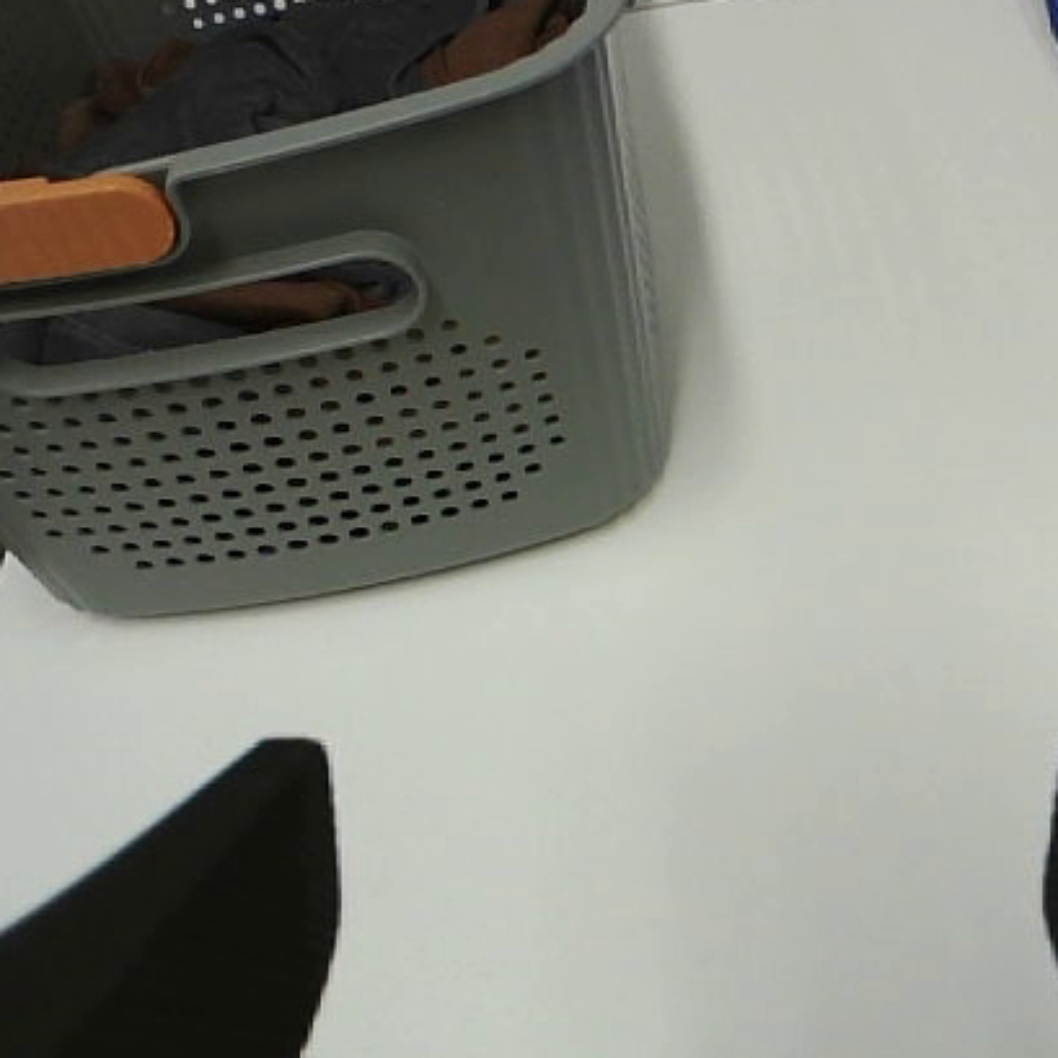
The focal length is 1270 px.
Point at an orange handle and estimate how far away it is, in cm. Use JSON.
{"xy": [6, 231], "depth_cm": 30.6}
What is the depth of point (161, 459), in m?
0.39
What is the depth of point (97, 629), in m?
0.46
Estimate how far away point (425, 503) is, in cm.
42.2
